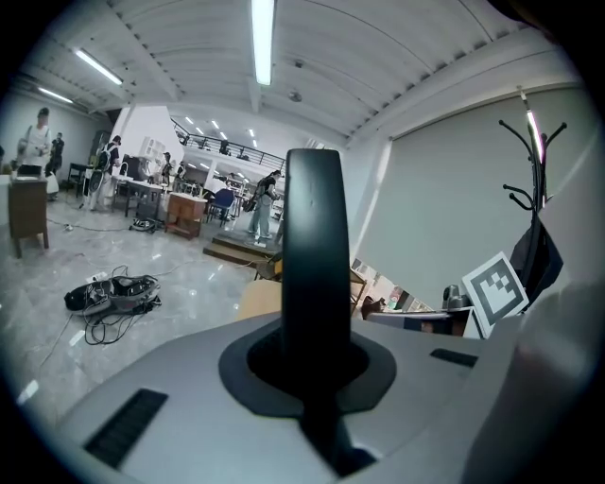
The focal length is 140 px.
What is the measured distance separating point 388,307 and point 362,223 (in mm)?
1153

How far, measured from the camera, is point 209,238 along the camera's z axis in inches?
99.23

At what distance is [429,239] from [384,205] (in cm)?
78.0

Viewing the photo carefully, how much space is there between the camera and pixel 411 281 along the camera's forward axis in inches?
41.23

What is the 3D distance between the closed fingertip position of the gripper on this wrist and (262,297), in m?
0.926

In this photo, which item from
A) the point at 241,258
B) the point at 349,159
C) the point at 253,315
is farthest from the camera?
the point at 349,159

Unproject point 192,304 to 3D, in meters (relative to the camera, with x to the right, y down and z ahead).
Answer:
(-1.003, 0.611, 1.075)

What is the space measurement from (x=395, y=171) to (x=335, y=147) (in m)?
1.593

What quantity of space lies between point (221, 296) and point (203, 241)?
164.1 centimetres

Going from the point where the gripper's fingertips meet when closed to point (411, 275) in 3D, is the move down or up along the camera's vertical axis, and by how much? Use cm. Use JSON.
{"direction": "down", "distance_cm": 27.0}

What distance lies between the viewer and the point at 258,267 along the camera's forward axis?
56.89 inches

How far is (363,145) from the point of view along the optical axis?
82.70 inches

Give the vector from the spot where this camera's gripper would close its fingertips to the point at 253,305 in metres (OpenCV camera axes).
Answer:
(-0.296, 0.357, 0.702)

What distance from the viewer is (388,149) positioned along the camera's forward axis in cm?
172.1

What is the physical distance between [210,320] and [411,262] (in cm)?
184.5

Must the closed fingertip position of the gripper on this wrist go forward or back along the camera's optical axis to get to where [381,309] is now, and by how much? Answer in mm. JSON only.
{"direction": "forward", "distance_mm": 954}

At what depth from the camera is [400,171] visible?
4.833 ft

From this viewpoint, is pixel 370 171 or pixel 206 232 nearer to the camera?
pixel 370 171

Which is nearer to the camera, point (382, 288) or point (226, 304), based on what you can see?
point (226, 304)

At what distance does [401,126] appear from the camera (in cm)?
138.5

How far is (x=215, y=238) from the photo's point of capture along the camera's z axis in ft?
7.779

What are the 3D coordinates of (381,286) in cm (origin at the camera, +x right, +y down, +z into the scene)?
(105.5, 62.8, 168.8)

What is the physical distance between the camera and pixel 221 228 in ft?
9.797

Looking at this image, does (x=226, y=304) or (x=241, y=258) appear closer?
(x=226, y=304)

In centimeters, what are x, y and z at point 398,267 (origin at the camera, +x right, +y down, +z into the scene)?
(94.8, 27.3, 122.8)

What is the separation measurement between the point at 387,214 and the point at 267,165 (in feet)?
12.741

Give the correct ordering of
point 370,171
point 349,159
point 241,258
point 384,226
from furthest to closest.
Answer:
point 349,159 → point 241,258 → point 370,171 → point 384,226
